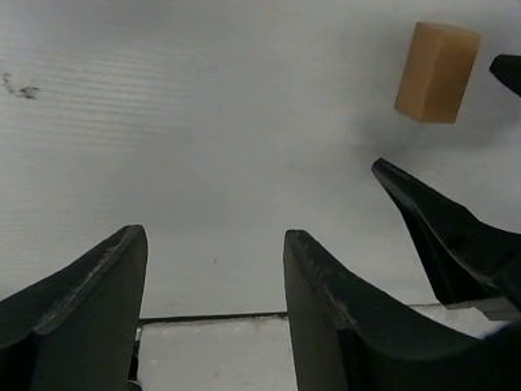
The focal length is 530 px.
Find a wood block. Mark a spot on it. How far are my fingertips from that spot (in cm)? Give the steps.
Where the fingertips would meet: at (214, 238), depth ≈ 14.9 cm
Wood block: at (443, 54), depth ≈ 27.1 cm
Ahead = object depth − fingertip depth = 27.1 − 14.9 = 12.2 cm
Right of the fingertips ≈ 11.3 cm
Down from the fingertips ≈ -8.0 cm
Distance = √(ahead² + right² + down²) = √(12.2² + 11.3² + (-8.0)²) = 18.5 cm
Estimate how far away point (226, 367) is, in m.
0.36
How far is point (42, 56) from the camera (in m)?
0.24
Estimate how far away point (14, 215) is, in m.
0.27
